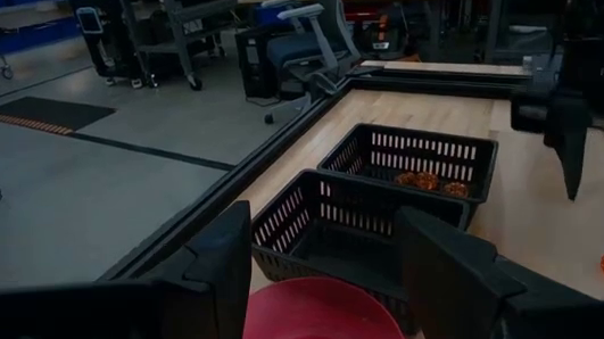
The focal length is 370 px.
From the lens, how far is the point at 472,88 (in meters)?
0.591

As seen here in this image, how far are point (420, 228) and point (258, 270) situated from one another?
9.92 inches

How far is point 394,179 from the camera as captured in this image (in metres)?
0.411

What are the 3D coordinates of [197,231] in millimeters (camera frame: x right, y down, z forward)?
(-107, 63, 380)

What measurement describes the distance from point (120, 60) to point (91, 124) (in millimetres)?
1020

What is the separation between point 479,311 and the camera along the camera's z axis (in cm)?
6.5

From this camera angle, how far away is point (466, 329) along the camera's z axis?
0.069 m

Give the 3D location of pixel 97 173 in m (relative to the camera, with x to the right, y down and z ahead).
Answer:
(-1.227, 0.022, 2.229)

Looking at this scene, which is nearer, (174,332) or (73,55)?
(174,332)

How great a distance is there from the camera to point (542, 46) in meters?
2.372

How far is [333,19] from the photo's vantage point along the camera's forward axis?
204.2cm

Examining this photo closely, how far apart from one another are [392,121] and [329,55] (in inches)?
62.80

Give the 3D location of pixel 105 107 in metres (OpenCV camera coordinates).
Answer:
(-1.759, -0.556, 3.310)

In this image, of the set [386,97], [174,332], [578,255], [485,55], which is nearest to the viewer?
[174,332]

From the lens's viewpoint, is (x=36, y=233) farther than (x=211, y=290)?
Yes

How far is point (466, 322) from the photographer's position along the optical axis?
2.71 inches

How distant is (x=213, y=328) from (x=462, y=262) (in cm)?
4.8

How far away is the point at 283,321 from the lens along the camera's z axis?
0.839ft

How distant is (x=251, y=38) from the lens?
2.870m

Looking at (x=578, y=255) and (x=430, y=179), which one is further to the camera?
(x=430, y=179)

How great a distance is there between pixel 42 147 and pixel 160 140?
91.4cm

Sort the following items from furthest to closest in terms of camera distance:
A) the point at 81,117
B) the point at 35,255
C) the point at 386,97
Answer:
the point at 81,117
the point at 35,255
the point at 386,97

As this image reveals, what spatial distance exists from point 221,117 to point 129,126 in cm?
71.7
